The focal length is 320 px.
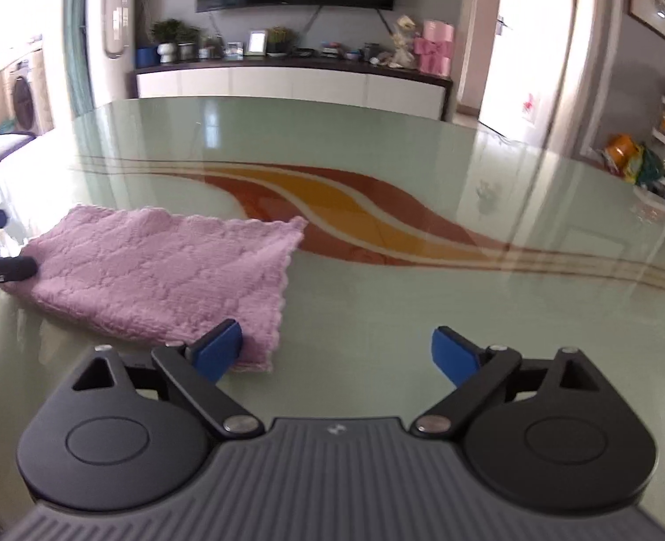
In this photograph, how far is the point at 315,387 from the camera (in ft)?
0.470

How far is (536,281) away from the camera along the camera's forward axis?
0.208 m

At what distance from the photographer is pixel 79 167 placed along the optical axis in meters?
0.314

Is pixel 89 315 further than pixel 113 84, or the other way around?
pixel 113 84

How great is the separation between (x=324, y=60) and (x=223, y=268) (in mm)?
1682

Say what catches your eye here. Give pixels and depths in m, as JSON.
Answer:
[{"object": "towel", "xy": [159, 270], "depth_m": 0.181}]

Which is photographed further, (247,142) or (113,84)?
(113,84)

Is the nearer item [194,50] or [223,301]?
[223,301]

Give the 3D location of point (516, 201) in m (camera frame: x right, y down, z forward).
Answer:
(0.195, -0.070, 0.301)

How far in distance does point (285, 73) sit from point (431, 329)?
65.07 inches

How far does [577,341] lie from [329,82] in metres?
1.600

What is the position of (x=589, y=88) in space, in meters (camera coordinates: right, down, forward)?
(1.576, -1.080, 1.280)

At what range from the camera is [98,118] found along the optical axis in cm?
49.4

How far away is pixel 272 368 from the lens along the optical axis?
14.7 cm

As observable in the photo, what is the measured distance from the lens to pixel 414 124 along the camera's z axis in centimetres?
47.3

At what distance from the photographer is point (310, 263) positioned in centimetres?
20.7

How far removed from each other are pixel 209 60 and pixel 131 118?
1.489 metres

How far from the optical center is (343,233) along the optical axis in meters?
0.235
